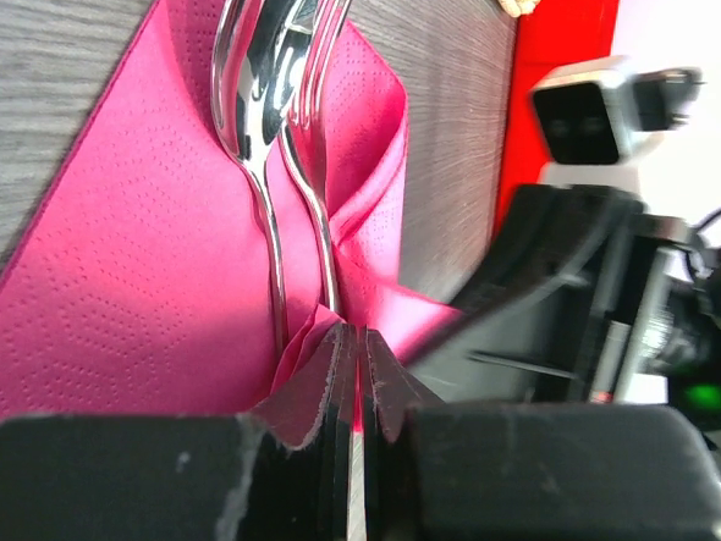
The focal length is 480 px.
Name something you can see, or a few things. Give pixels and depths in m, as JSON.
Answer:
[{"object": "napkin", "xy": [133, 276], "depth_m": 0.092}]

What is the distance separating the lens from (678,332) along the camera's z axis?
0.225 meters

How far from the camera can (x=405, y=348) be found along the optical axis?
17.1 centimetres

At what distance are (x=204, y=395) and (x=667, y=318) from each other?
207 mm

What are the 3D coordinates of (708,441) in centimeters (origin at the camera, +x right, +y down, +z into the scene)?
(18.3, 9.0, 24.6)

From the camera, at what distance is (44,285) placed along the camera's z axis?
0.077m

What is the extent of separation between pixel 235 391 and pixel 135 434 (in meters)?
0.095

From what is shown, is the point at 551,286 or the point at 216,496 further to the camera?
the point at 551,286

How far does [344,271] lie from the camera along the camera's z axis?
0.155 metres

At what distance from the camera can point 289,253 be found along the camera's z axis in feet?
0.439

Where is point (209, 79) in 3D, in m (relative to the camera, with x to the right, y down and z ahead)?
(-0.031, -0.039, 0.100)

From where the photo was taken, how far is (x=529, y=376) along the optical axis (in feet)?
0.646

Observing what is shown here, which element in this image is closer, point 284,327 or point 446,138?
point 284,327

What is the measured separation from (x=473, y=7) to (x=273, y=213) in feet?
0.770

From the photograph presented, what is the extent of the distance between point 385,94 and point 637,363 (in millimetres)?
144

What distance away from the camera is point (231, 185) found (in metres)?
0.111

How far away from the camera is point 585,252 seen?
0.595 ft

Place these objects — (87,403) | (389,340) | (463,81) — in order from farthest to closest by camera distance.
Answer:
(463,81), (389,340), (87,403)
